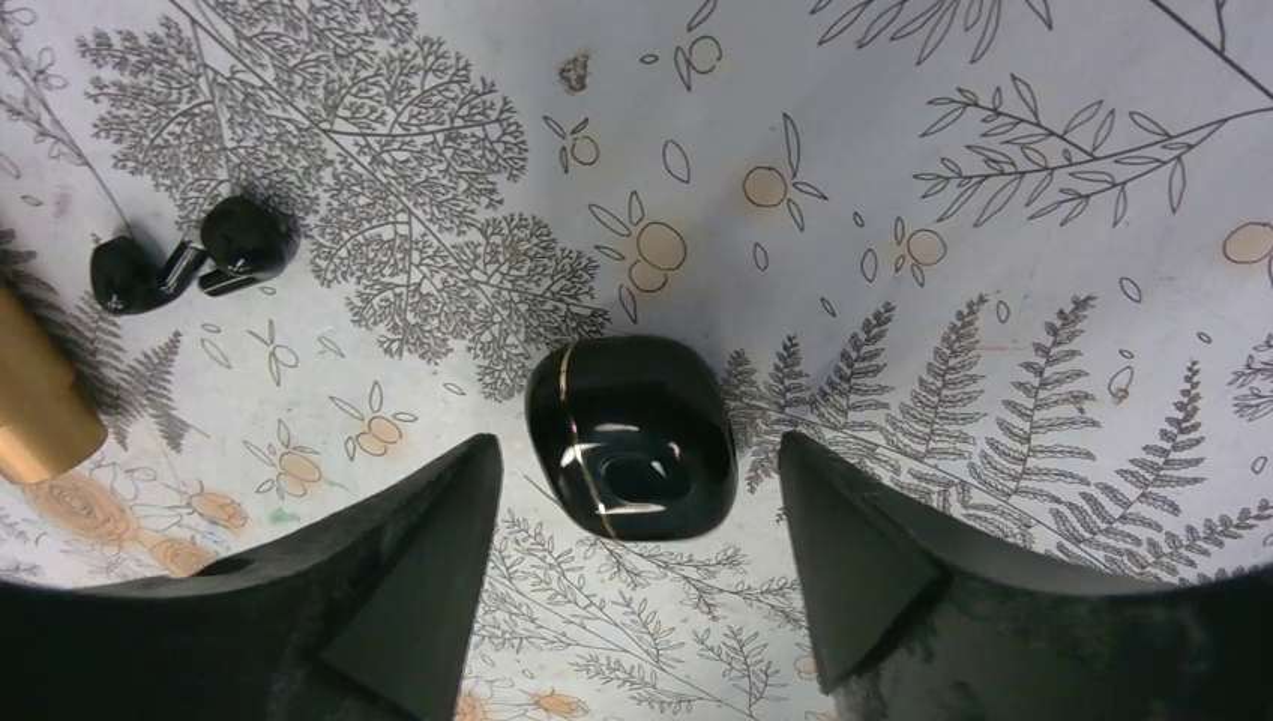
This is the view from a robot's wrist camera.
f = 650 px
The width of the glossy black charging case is 42 mm.
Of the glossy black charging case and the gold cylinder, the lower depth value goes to the glossy black charging case.
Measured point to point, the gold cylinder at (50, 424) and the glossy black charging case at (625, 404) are 158 mm apart.
